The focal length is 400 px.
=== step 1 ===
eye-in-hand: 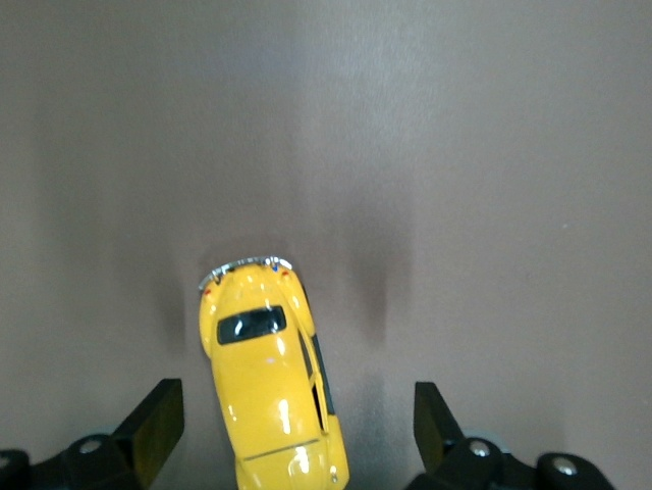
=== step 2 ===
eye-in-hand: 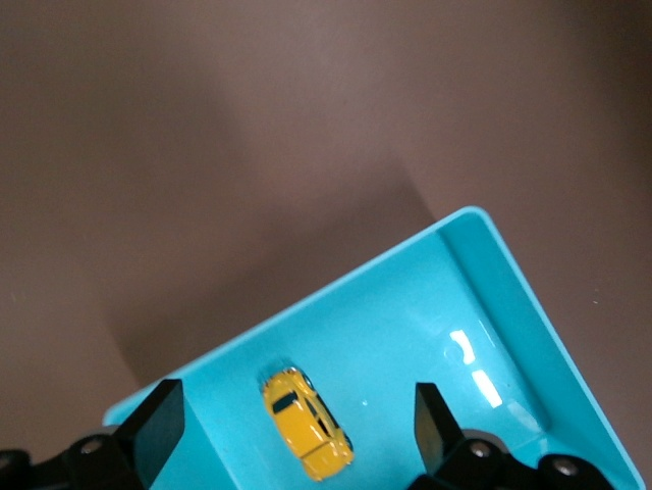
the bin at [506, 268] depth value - 28.4 centimeters
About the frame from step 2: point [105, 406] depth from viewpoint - 39.3 centimeters
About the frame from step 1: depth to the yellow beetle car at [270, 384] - 14.8 centimeters
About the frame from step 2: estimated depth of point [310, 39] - 38.2 centimeters
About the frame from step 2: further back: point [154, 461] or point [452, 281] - point [452, 281]
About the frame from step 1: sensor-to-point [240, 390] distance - 14.7 centimeters
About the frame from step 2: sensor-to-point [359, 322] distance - 38.0 centimeters
